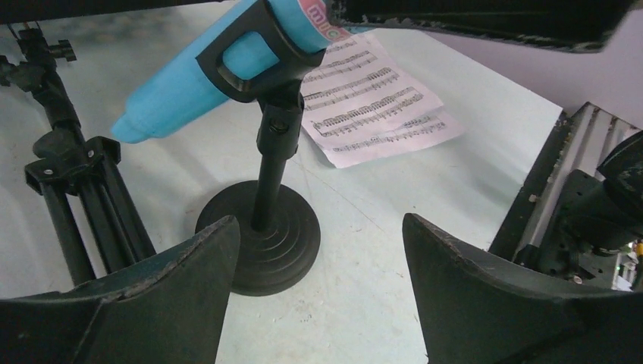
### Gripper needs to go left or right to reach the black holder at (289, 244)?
I'm going with left.

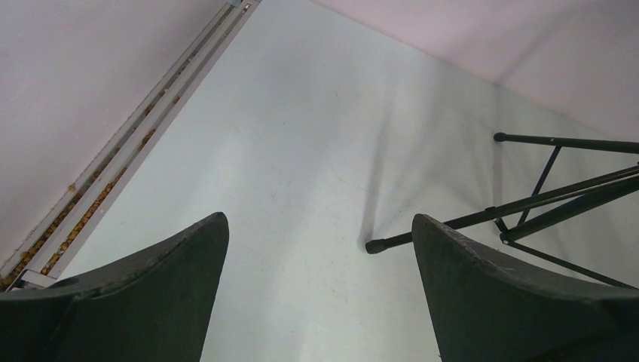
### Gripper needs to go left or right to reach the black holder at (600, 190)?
I'm going with right.

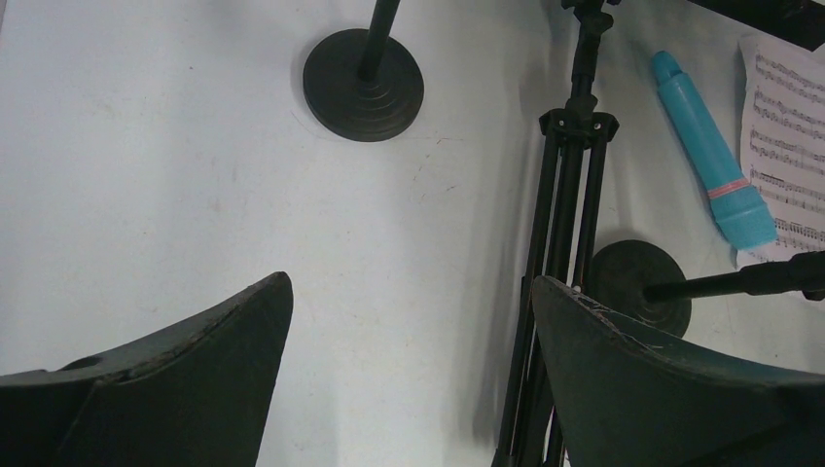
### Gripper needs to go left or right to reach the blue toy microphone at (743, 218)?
I'm going with right.

